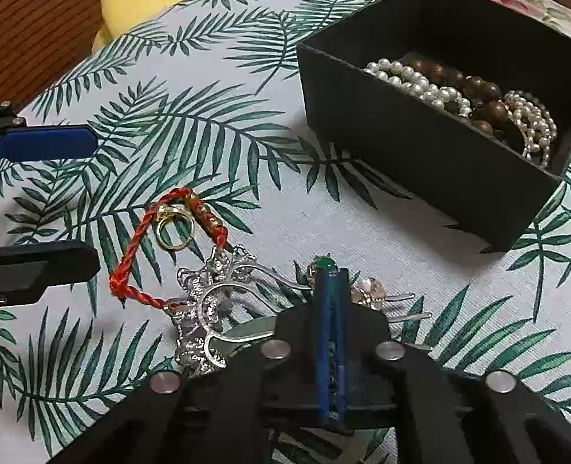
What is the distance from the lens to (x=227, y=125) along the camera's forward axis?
20.7 centimetres

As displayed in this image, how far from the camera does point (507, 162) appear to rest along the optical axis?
0.103 meters

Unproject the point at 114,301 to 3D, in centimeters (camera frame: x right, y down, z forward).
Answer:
(-8.5, 3.6, 15.9)

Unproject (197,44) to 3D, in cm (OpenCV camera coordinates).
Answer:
(-8.0, -15.7, 26.7)

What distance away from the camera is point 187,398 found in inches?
2.93

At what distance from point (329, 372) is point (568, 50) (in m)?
0.214

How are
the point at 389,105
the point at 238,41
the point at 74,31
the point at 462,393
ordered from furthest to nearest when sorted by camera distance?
the point at 74,31 > the point at 238,41 > the point at 389,105 > the point at 462,393

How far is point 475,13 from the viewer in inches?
6.69

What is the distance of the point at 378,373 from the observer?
7.8 centimetres

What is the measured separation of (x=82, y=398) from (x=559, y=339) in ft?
0.714

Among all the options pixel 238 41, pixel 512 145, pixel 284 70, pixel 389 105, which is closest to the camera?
pixel 389 105

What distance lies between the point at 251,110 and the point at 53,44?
77.4cm

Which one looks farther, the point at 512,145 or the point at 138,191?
the point at 138,191

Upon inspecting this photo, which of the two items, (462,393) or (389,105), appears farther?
(389,105)

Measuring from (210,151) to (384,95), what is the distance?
10.8 centimetres

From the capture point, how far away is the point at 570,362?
4.28 inches

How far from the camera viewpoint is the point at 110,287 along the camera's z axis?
15.6cm

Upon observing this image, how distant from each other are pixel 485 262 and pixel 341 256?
0.066 metres

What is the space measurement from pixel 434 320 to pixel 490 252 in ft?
0.140

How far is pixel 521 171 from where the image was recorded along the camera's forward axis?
10.1 centimetres

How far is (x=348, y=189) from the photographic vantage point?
17.1cm

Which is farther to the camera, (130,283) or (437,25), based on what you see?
(437,25)

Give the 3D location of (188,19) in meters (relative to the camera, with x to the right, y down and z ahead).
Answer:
(-0.105, -0.210, 0.302)
